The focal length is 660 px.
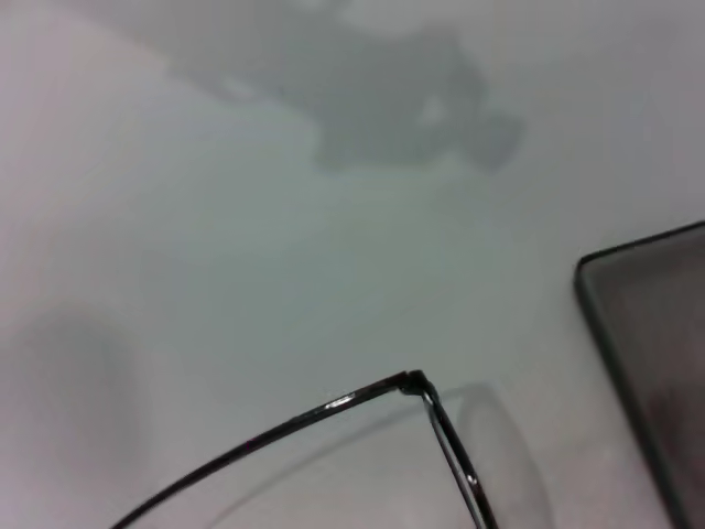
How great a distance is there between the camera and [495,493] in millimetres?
239

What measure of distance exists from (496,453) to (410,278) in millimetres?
77

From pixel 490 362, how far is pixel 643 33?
172 millimetres

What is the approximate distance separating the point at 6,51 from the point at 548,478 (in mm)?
347

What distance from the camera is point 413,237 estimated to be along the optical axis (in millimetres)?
285

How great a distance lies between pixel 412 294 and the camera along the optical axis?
27.4 centimetres

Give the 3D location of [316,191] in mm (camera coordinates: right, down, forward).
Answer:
(-20, -34, 303)

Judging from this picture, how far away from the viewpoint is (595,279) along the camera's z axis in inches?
10.16

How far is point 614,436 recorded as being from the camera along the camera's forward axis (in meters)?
0.240

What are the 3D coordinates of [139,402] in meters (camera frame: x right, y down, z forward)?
(-0.090, 0.056, 0.274)

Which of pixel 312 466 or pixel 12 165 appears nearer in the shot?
pixel 312 466

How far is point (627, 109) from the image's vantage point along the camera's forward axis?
29.4 cm

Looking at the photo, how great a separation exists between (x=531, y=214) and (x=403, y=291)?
0.206ft

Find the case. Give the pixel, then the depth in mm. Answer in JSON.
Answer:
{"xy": [651, 353], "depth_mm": 244}

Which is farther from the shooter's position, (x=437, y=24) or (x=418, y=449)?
(x=437, y=24)

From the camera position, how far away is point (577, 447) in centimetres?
24.1

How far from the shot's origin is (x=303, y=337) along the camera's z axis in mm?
276
